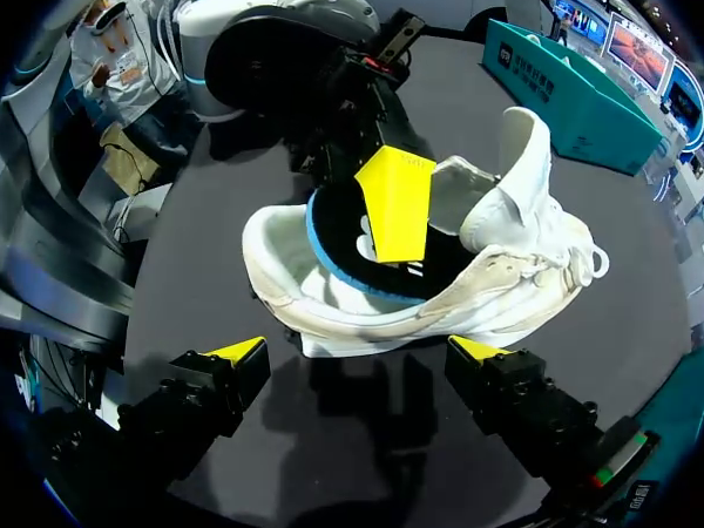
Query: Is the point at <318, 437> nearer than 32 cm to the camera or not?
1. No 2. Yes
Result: 2
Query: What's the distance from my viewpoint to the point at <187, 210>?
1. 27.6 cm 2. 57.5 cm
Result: 1
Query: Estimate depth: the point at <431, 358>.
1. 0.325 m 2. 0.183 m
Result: 2
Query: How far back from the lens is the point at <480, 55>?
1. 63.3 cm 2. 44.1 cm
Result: 2
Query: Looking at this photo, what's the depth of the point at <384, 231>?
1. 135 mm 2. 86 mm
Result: 2
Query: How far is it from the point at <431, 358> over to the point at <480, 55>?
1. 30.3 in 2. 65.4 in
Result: 1
